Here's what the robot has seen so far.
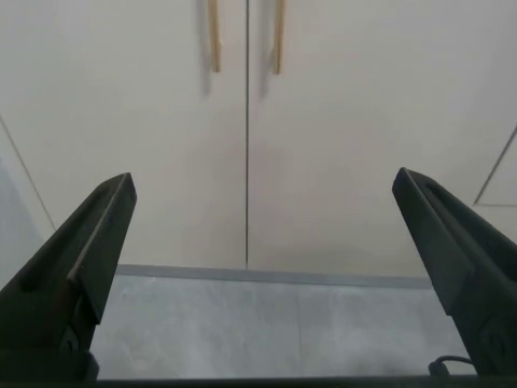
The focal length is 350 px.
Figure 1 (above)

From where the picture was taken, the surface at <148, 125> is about 51 centimeters away.
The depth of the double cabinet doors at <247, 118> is 51 centimeters.
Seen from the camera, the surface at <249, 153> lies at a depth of 55 centimeters.
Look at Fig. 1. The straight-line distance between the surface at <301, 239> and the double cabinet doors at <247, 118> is 27 centimeters.
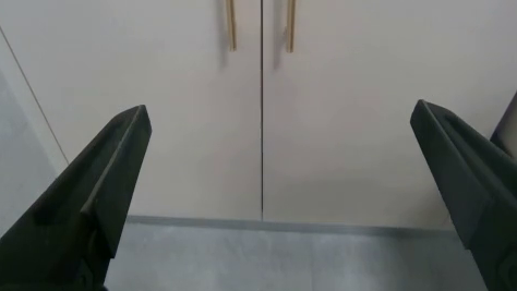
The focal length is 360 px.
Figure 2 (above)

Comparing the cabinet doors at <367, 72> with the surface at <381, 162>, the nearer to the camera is the cabinet doors at <367, 72>.
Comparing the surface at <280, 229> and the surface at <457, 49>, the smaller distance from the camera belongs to the surface at <457, 49>.
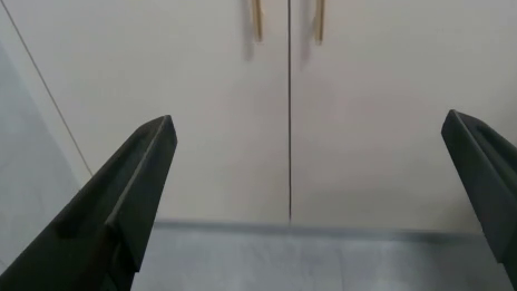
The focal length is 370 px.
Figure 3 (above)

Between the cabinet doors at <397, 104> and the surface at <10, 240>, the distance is 63 centimeters.
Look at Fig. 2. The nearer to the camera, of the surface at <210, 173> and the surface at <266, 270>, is the surface at <210, 173>.
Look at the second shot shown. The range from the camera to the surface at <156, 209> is 76 centimeters.
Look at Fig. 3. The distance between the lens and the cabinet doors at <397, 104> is 53 centimeters.
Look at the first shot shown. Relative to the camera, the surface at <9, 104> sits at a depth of 49 centimeters.
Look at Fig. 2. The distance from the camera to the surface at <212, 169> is 67 centimeters.
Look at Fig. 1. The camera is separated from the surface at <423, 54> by 45 centimeters.
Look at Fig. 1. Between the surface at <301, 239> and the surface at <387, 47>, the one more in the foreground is the surface at <387, 47>.
